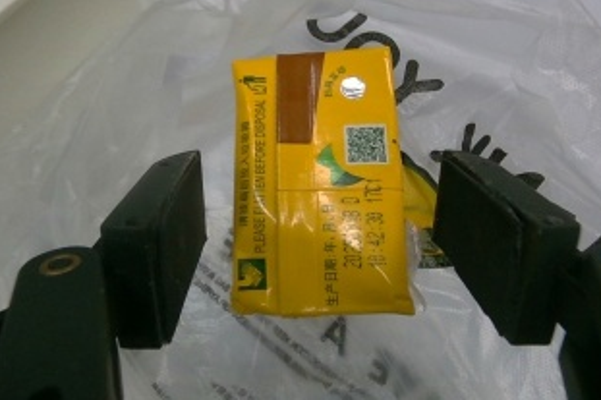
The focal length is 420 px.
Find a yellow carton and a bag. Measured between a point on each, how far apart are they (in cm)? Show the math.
Yellow carton: pixel (319, 257), depth ~ 9.2 cm
Bag: pixel (520, 91), depth ~ 16.2 cm
Difference in the image plane ~ 9.6 cm
Depth difference = 16.2 - 9.2 = 7.0 cm
Distance = sqrt(difference in the image plane**2 + depth difference**2) = sqrt(9.6**2 + 7.0**2) = 11.9 cm
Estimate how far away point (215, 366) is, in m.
0.184
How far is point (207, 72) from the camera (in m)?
0.209
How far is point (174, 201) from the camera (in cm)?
7.9
